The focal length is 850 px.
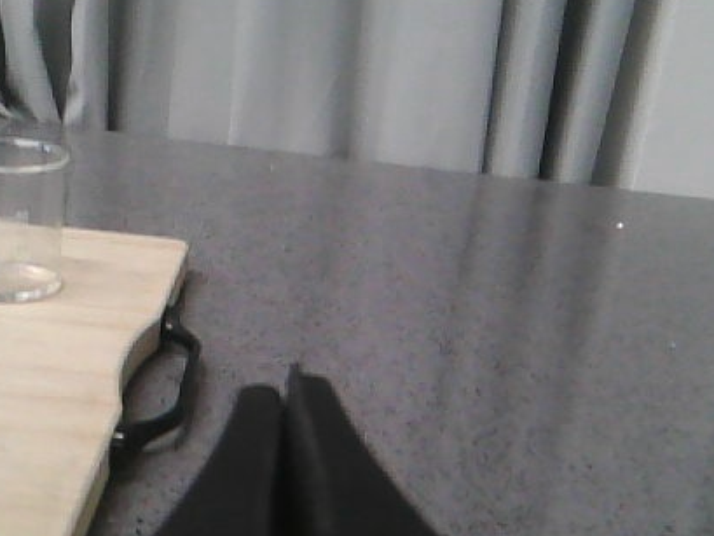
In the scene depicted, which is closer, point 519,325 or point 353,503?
point 353,503

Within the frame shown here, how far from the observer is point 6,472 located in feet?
0.843

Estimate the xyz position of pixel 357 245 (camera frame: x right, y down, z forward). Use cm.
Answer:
(0.0, -1.5, 55.4)

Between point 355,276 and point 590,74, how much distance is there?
0.372m

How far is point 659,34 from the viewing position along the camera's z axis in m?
0.744

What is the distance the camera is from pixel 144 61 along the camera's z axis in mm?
770

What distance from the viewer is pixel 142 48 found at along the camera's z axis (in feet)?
2.510

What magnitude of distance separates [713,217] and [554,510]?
49.4 cm

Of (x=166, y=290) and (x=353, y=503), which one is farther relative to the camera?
(x=166, y=290)

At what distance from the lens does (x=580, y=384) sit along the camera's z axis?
411 mm

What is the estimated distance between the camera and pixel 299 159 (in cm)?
75.0

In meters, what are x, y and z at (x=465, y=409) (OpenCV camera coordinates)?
(0.045, 0.059, 0.372)

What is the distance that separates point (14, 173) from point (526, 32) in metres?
0.509

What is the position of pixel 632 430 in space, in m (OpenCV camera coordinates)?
(0.115, 0.067, 0.377)

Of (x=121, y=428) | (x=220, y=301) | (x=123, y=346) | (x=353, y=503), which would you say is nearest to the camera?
(x=353, y=503)

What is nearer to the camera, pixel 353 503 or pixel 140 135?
pixel 353 503

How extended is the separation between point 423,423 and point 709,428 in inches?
5.05

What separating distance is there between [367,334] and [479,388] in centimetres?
6.4

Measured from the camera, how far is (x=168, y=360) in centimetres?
37.2

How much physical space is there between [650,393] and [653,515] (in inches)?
3.92

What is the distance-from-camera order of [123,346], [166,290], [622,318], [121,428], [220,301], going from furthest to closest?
[622,318]
[220,301]
[166,290]
[123,346]
[121,428]

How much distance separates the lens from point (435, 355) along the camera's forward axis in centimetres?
41.7

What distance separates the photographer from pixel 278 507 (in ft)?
0.299
